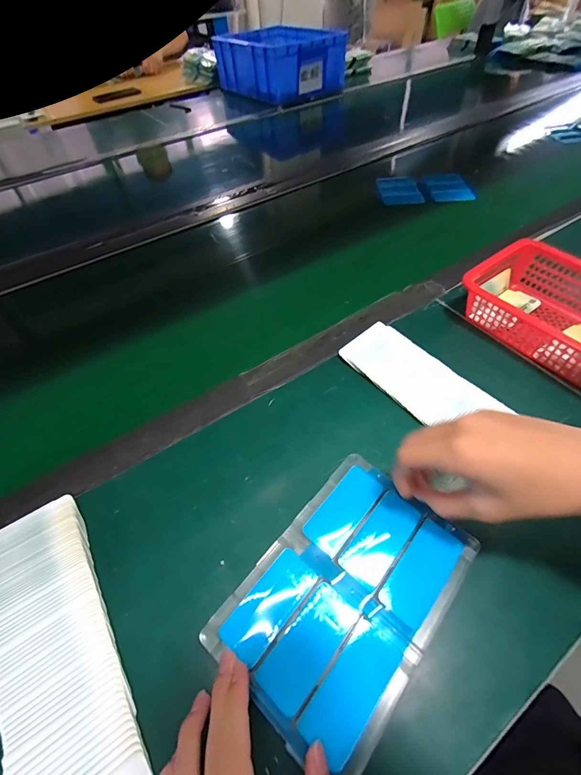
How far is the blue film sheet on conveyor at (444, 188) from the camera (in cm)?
73.7
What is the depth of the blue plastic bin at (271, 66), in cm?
122.7
